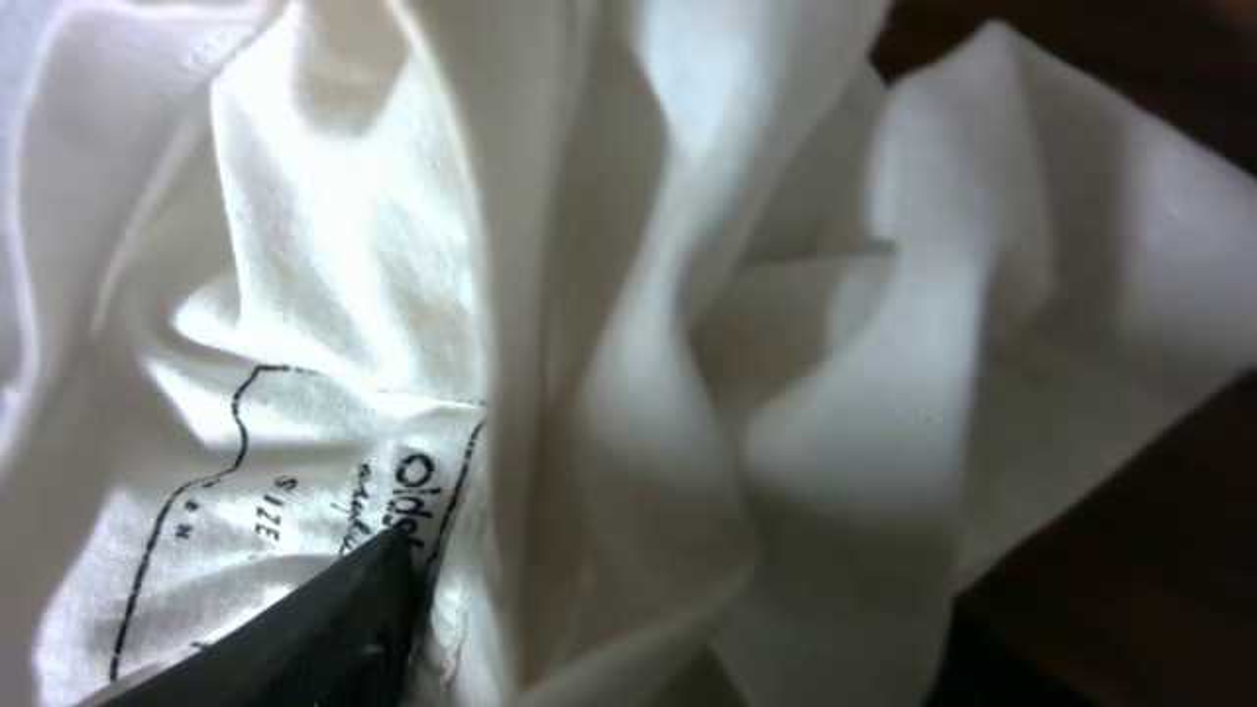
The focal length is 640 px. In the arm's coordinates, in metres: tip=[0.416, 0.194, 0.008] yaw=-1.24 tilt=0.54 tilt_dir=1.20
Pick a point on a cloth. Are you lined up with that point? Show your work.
Cloth: pixel (788, 393)
Spot straight below the gripper: (621, 584)
Offset right in the image ≈ 0.022 m
Offset up in the image ≈ 0.030 m
Image right, in the arm's axes = (cos(yaw), sin(yaw)) = (cos(-1.24), sin(-1.24)) = (0.325, -0.946)
Image up, in the arm's axes = (-sin(yaw), cos(yaw)) = (0.946, 0.325)
Move = offset right × image right + offset up × image up = 0.022 × (0.325, -0.946) + 0.030 × (0.946, 0.325) = (0.036, -0.011) m
Target = tip + move = (0.416, 0.194) + (0.036, -0.011) = (0.452, 0.183) m
Distance to move = √(0.036² + (-0.011)²) = 0.038 m
Lined up (within 0.02 m)? 0.038 ≥ 0.02, so no
